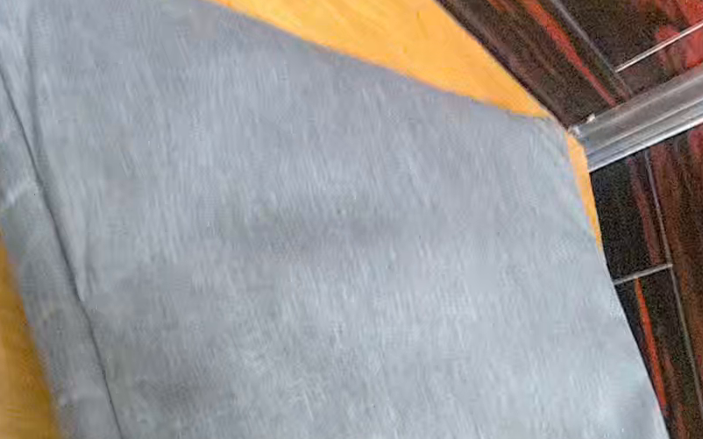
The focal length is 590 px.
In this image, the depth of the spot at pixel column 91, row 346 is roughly 5 inches.
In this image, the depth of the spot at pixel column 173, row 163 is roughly 7 inches.
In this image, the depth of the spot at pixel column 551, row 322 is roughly 11 inches.
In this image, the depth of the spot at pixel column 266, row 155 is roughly 8 inches.
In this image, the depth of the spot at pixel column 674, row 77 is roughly 24 inches.
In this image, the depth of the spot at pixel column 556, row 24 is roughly 21 inches.
